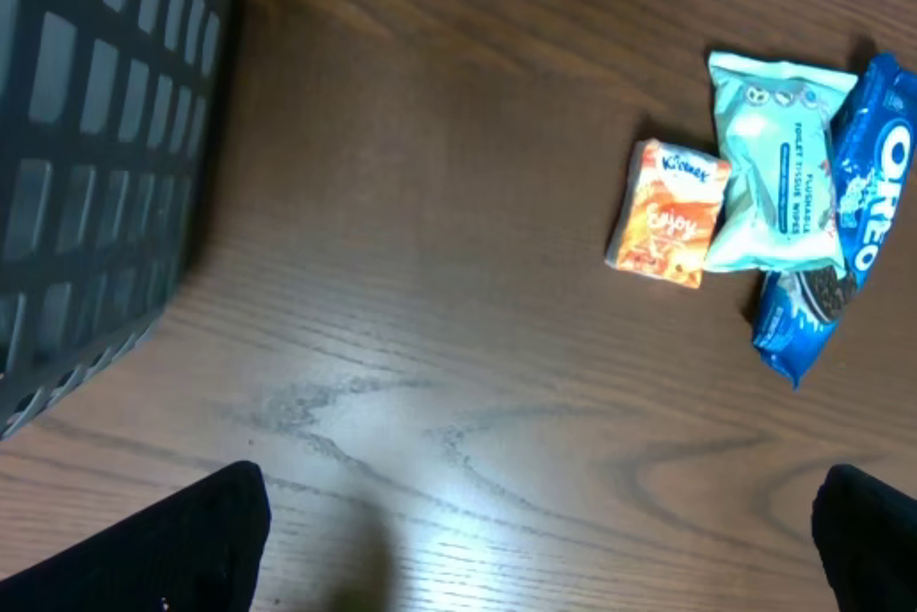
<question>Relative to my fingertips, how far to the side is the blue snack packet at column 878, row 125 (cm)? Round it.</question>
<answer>19 cm to the right</answer>
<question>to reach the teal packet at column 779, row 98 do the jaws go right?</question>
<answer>yep</answer>
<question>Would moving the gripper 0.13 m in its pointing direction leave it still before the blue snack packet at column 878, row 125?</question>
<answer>yep</answer>
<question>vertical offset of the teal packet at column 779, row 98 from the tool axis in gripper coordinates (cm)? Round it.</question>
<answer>3 cm up</answer>
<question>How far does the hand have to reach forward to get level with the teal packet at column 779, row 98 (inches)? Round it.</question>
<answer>10 in</answer>
